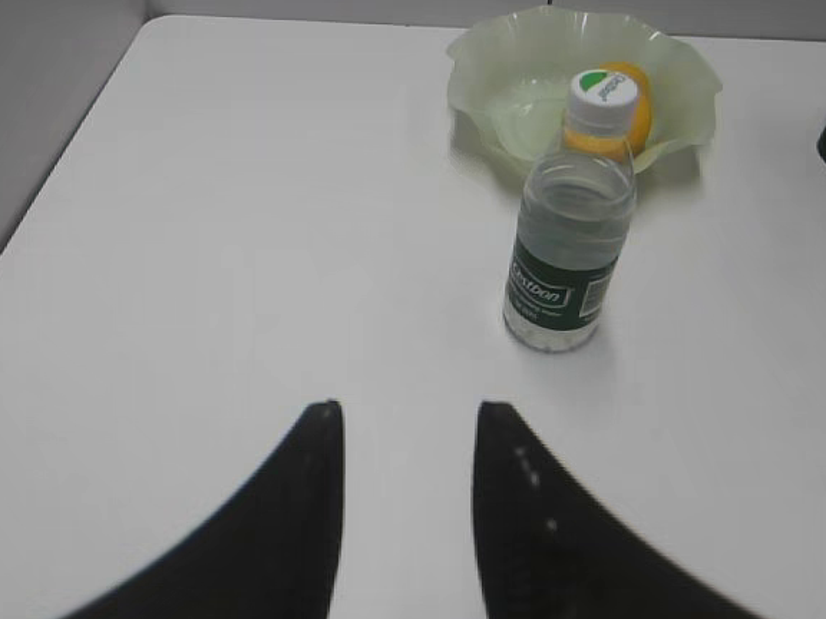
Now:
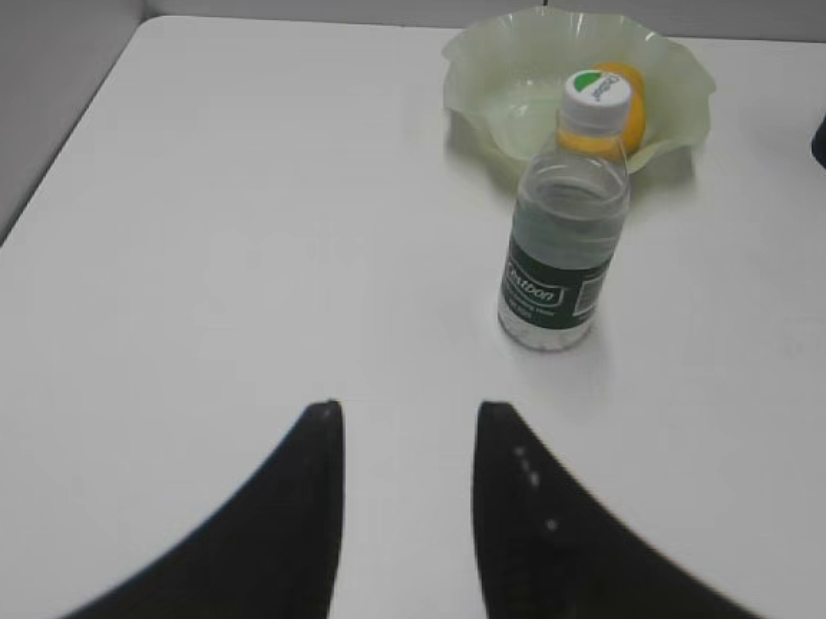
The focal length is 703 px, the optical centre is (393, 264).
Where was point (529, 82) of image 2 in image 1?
[534, 81]
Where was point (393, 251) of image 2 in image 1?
[397, 251]
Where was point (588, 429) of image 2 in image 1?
[594, 430]
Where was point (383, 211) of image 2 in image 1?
[387, 211]
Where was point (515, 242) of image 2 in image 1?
[520, 243]
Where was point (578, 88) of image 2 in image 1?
[584, 87]
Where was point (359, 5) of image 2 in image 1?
[362, 4]
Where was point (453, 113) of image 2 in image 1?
[458, 113]
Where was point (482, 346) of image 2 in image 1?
[487, 346]
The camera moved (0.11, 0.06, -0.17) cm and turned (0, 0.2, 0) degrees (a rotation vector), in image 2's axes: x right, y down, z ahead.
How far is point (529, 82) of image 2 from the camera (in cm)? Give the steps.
In image 1: (534, 81)
Lens distortion: small
Without the rotation = (534, 81) rotated by (0, -0.2, 0) degrees = (531, 81)
Disparity in x = 531 − 529 = 2 px, too small to triangulate
Estimated depth ≈ 63.5 cm
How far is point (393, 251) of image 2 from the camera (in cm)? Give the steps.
In image 1: (397, 251)
Lens distortion: small
Without the rotation = (397, 251) rotated by (0, -0.2, 0) degrees = (395, 251)
Disparity in x = 395 − 393 = 2 px, too small to triangulate
Estimated depth ≈ 49.7 cm
